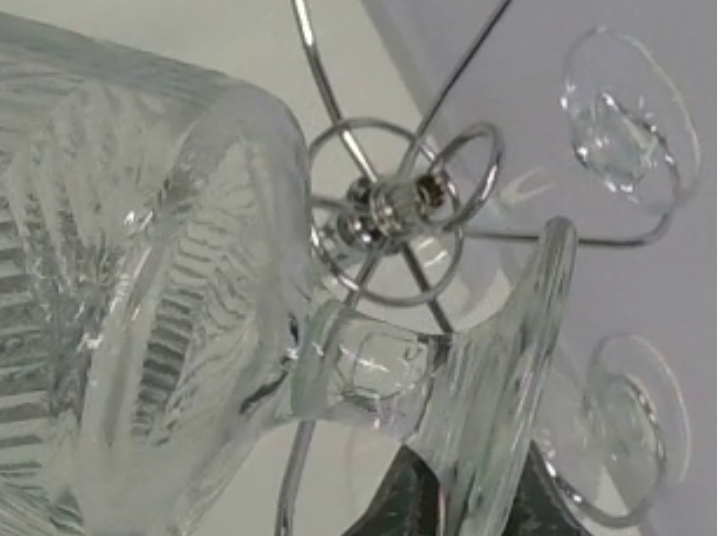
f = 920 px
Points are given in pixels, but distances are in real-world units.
| Euclidean point [15, 179]–point [216, 216] | 22 millimeters |
| measured depth of point [183, 223] | 109 millimeters |
| depth margin point [340, 155] over point [216, 216] | 568 millimeters |
| point [479, 485] depth | 110 millimeters |
| further back: point [38, 520] or point [385, 12] | point [385, 12] |
